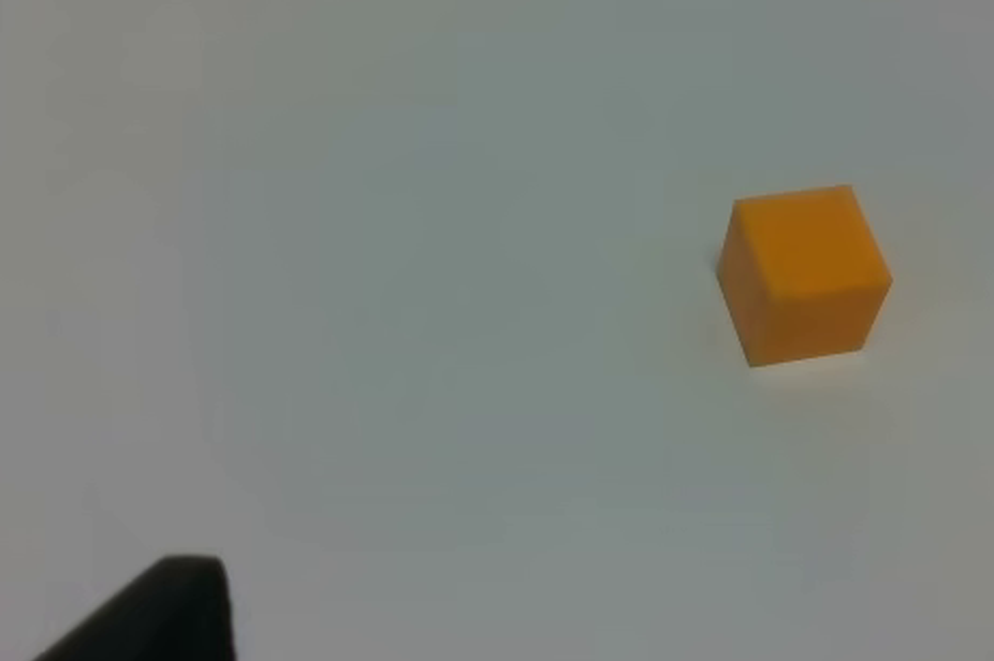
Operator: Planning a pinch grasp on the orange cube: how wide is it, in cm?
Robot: About 4.6 centimetres across.
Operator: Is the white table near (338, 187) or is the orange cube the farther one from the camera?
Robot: The white table is deeper.
